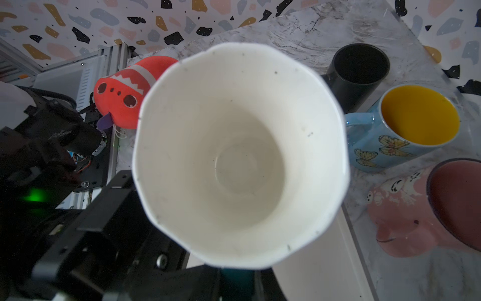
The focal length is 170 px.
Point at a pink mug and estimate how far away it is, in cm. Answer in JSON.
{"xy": [423, 207], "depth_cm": 17.7}
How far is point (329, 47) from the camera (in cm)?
40.5
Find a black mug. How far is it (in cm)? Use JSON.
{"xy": [358, 70], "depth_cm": 30.7}
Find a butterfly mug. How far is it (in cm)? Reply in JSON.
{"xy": [409, 123], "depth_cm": 24.8}
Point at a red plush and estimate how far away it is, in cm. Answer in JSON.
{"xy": [121, 90], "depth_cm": 33.5}
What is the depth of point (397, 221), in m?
0.21
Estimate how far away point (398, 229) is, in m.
0.21
